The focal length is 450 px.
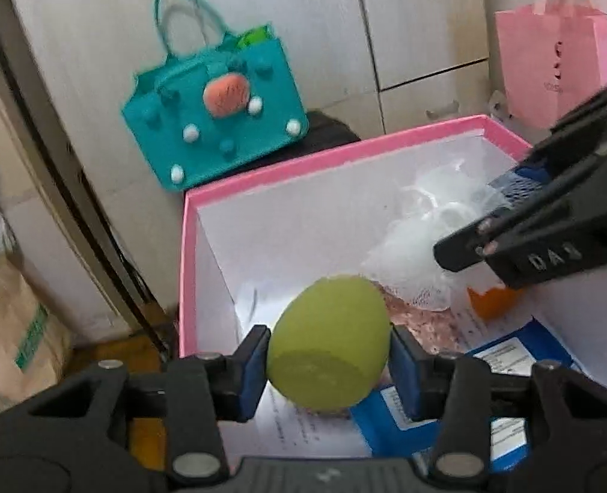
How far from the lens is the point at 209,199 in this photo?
0.274 meters

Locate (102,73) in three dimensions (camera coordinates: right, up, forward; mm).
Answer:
(-415, 349, 804)

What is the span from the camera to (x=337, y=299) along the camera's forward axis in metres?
0.144

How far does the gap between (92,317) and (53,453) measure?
1.342 m

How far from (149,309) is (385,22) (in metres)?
0.984

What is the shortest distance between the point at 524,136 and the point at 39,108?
3.733 ft

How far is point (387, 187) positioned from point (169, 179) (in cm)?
59.1

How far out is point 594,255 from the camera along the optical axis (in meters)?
0.111

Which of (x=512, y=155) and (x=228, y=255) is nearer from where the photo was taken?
(x=512, y=155)

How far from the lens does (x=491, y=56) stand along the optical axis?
1.046 m

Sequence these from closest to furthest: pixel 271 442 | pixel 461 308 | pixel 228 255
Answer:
1. pixel 271 442
2. pixel 461 308
3. pixel 228 255

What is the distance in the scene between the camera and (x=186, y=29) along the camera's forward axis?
0.813m

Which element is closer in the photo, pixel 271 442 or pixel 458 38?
pixel 271 442

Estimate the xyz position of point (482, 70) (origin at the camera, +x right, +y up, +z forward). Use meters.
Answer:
(0.479, 0.473, 1.075)

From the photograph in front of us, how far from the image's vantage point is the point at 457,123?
27.3 centimetres

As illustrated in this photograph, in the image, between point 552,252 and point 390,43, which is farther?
point 390,43

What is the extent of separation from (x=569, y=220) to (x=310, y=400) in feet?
0.318

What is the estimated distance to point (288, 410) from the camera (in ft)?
0.853

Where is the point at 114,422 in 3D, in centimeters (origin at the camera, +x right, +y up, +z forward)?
(-3.6, -3.3, 7.5)

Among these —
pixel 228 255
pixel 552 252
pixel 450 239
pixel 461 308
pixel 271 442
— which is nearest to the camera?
pixel 552 252

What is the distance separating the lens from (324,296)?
0.145 meters

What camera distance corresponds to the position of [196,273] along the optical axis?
23.9cm

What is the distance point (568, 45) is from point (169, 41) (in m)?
0.783
